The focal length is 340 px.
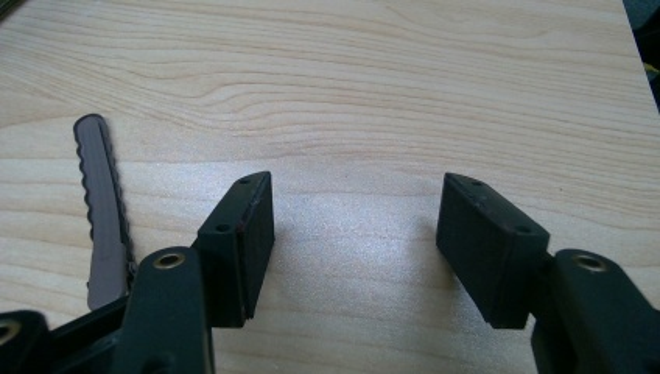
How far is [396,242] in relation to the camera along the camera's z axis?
10.8 centimetres

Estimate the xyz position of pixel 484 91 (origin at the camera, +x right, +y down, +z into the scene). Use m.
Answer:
(0.065, -0.040, 0.140)

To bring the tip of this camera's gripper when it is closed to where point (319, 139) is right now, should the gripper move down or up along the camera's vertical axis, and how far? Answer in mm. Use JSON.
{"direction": "up", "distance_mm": 24}

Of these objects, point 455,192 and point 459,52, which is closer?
point 455,192

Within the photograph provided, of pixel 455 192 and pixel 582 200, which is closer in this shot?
pixel 455 192

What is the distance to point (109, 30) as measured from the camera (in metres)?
0.158

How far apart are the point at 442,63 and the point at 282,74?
0.230 ft

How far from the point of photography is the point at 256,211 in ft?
0.255

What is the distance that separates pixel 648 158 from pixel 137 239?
0.184 metres

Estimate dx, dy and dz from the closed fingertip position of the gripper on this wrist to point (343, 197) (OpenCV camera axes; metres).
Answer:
(-0.004, -0.003, 0.003)

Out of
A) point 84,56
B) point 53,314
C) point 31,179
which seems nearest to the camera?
point 53,314

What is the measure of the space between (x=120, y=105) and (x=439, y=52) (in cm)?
13.7

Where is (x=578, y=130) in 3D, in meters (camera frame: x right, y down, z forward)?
(0.098, -0.022, 0.132)

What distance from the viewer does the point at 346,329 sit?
9.5 centimetres

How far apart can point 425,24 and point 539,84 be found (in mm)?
58

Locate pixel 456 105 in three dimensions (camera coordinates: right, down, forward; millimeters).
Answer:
(51, -33, 136)

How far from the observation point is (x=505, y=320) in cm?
7.0

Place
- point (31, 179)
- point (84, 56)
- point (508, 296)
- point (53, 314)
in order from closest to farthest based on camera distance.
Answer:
point (508, 296)
point (53, 314)
point (31, 179)
point (84, 56)

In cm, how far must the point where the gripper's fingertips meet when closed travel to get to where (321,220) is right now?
1.2

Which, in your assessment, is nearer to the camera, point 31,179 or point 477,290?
point 477,290

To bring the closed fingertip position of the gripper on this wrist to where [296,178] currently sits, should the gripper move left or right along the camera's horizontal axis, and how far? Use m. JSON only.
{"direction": "left", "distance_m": 0.020}

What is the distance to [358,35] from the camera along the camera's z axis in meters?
0.157

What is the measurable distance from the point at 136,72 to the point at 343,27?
0.310 feet

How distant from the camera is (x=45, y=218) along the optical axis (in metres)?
0.111

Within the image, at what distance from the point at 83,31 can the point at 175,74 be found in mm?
57

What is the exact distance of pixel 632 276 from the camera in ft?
0.342

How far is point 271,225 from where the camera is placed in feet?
0.348
